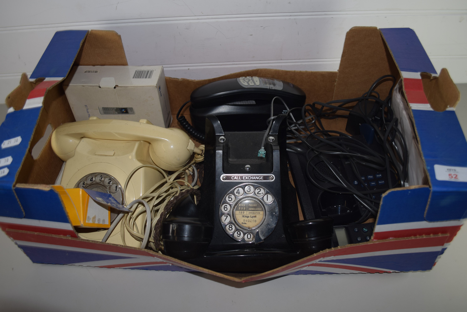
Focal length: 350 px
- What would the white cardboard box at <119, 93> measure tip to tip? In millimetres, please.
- Approx. 170mm
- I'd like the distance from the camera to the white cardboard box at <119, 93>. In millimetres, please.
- Approx. 560mm
